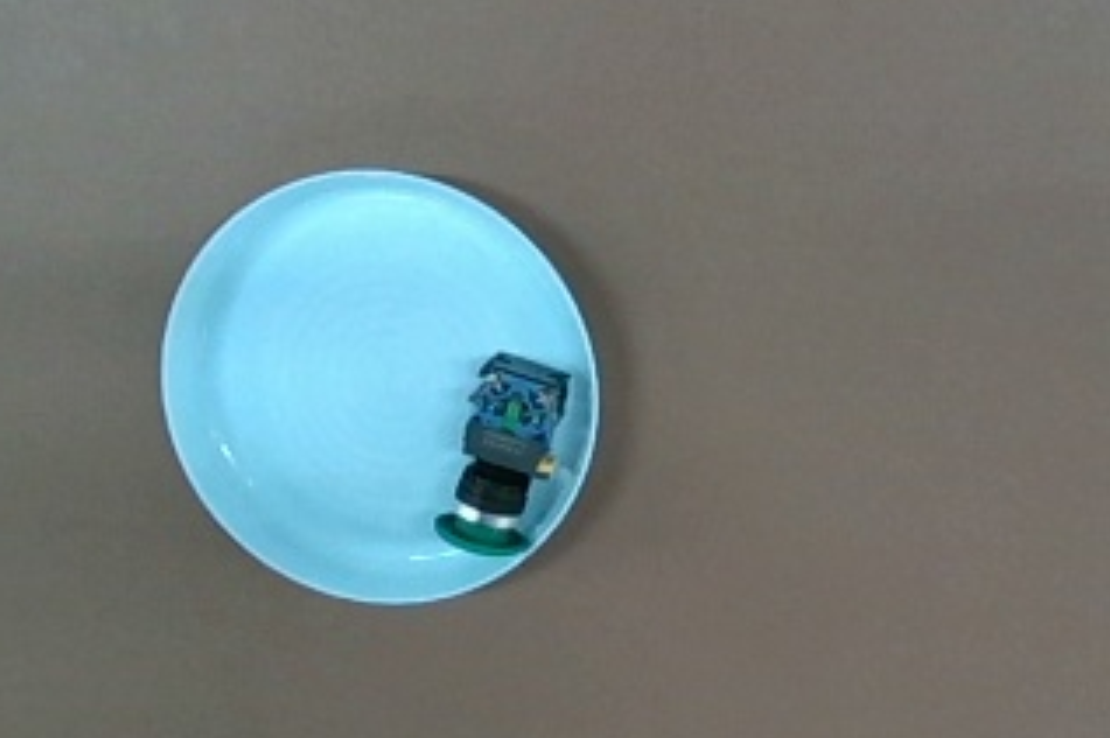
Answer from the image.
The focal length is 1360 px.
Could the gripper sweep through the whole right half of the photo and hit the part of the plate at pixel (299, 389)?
No
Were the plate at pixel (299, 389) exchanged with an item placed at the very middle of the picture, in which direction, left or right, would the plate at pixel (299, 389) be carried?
Right
